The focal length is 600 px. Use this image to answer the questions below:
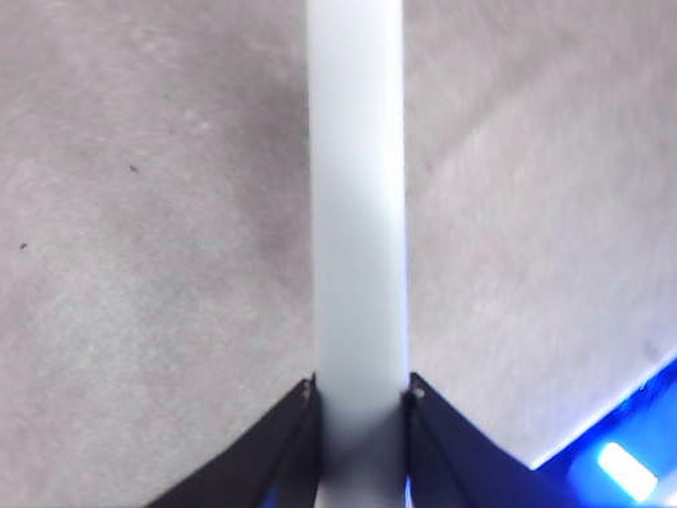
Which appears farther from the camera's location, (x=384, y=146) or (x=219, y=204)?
(x=219, y=204)

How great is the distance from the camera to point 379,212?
0.112m

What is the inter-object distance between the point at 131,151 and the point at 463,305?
198 millimetres

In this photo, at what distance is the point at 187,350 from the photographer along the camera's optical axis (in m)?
0.317

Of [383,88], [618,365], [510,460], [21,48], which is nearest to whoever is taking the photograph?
[510,460]

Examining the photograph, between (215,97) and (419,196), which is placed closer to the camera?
(419,196)

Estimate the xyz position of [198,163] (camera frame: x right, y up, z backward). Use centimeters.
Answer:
(-7.6, 4.9, -33.2)

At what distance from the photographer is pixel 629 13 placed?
0.994 ft

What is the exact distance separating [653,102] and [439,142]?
0.349ft

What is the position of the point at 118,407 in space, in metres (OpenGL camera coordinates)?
(-0.115, -0.081, -0.318)

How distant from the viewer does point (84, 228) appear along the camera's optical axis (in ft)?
1.102

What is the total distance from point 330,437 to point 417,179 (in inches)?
8.30

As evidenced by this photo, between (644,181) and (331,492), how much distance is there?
0.809 ft

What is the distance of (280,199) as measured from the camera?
32.2 cm

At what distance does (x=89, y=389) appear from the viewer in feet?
1.057

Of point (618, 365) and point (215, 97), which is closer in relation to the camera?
point (618, 365)

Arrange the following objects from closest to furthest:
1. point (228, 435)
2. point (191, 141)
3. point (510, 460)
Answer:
point (510, 460), point (228, 435), point (191, 141)

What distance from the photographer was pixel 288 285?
31.3 centimetres

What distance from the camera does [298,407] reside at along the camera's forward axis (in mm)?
112

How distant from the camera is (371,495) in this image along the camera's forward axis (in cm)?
11.3

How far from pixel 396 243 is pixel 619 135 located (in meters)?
0.230

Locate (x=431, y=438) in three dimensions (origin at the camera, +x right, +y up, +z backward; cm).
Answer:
(1.5, -3.1, -9.9)

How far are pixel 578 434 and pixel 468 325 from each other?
0.238 ft
